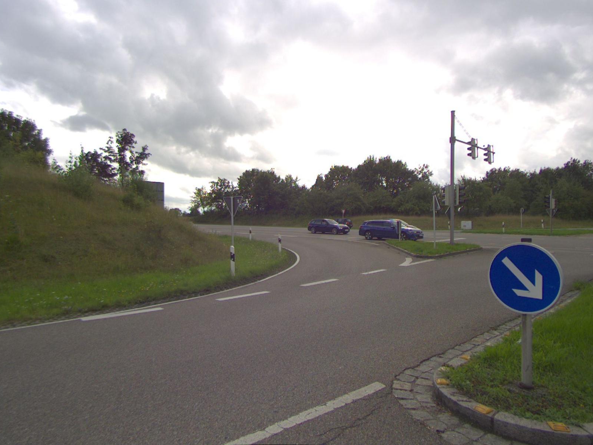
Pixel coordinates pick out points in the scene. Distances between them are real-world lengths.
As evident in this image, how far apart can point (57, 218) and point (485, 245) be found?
14075mm

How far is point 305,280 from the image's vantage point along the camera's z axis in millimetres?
10677

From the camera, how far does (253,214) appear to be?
245 feet

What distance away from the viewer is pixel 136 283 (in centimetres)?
967

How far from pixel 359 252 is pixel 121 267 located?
1114cm

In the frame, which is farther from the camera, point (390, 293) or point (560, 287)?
point (390, 293)

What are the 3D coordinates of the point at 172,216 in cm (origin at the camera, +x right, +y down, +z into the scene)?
(-700, -35, 2022)

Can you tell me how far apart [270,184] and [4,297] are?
65.8 meters

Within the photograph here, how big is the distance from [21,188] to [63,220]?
282 cm

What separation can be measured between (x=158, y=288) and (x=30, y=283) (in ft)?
11.7

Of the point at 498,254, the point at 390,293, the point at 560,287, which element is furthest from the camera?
the point at 390,293

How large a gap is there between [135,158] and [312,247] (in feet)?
65.1

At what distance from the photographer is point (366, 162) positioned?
77.5 m

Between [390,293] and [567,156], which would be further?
[567,156]

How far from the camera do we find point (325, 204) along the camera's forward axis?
64722mm

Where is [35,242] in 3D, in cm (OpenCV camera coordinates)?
(-824, 61, 1113)

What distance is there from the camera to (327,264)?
14.3 metres

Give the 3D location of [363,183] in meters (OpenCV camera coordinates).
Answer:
(13.54, -7.66, 75.03)

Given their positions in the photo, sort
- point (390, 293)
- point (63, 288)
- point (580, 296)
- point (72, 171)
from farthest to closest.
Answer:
point (72, 171), point (63, 288), point (390, 293), point (580, 296)

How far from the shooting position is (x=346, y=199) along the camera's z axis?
6243 cm

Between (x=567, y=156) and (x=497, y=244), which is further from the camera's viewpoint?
(x=567, y=156)

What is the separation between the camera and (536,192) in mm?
64363

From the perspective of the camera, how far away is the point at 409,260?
49.5 ft
